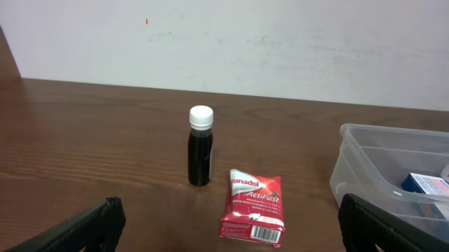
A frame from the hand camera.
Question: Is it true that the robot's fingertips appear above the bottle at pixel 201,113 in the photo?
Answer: No.

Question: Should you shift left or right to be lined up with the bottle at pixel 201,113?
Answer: Easy: left.

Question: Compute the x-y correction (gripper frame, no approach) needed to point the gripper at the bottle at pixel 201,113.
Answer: You'd move 3.0 centimeters left and 3.6 centimeters down.

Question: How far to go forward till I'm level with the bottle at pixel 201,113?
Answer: 18.8 centimeters from the fingertips.

